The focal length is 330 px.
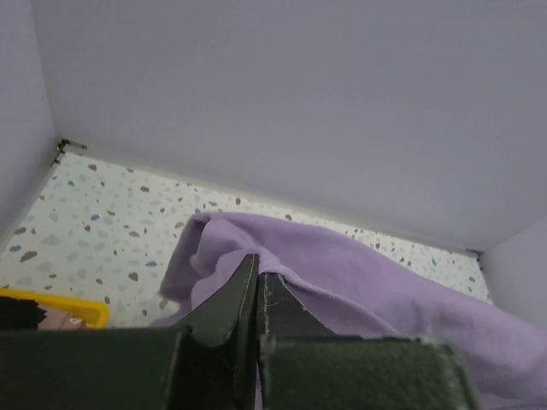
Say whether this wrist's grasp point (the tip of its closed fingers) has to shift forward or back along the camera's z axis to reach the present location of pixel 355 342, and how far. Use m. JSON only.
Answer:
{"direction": "back", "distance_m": 0.115}

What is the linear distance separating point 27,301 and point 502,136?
86.9 centimetres

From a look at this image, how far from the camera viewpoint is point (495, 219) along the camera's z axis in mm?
884

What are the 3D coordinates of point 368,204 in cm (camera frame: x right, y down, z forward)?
(22.9, -0.8, 85.2)

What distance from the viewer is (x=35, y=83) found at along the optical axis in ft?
1.939

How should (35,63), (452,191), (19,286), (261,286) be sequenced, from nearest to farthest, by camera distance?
1. (261,286)
2. (19,286)
3. (35,63)
4. (452,191)

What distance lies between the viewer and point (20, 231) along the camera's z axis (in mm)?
578

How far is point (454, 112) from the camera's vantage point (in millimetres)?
636

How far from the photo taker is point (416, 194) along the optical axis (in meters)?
0.817

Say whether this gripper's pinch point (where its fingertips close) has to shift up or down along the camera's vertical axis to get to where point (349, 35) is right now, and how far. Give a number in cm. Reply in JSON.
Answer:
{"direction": "up", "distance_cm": 30.3}

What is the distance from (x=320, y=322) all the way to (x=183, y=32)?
0.584 meters

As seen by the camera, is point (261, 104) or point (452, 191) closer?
point (261, 104)

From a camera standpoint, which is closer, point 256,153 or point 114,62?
point 114,62

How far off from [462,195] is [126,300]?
77.9 centimetres

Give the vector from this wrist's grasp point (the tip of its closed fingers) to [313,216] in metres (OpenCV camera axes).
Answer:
(0.095, -0.002, 0.697)

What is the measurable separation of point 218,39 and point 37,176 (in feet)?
1.473

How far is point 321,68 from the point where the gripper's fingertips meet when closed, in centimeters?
51.5

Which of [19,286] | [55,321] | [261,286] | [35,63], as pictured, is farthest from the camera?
[35,63]

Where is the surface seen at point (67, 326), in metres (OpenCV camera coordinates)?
(-0.293, 0.165, 0.457)

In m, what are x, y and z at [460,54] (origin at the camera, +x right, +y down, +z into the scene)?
(0.303, -0.257, 0.551)

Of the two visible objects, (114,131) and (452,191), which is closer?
(114,131)

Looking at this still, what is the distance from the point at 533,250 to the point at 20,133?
1.200 meters

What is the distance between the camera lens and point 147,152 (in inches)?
29.23

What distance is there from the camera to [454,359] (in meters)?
0.033

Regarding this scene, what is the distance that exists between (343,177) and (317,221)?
133 mm

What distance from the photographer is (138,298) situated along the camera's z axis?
58.3cm

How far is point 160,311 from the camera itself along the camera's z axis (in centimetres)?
58.3
